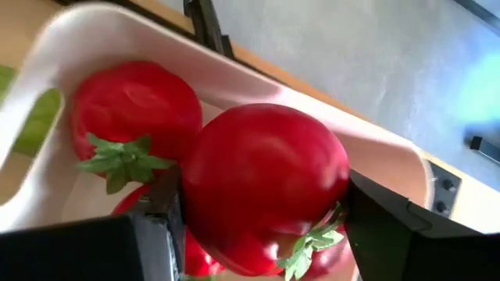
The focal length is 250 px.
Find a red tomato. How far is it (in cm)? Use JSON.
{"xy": [266, 163], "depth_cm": 7.7}
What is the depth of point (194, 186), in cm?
8.3
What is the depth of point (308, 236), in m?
0.087
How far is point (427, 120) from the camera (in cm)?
128.3
